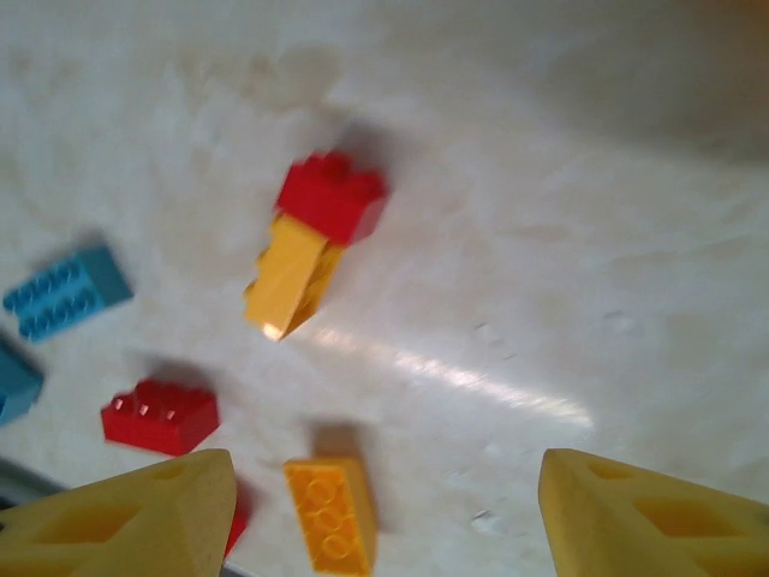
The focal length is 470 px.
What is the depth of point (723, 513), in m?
0.07
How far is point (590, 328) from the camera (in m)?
0.18
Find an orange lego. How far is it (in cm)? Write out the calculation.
Position in the image: (332, 511)
Endpoints: (300, 526), (373, 506)
Apparent size = sqrt((373 - 300)**2 + (526 - 506)**2) = 76 px
Physical size ~ 3.7 cm
Distance from the camera = focal length * physical size / apparent size = 470 * 3.7 / 76 = 22.9 cm
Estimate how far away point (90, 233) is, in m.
0.25
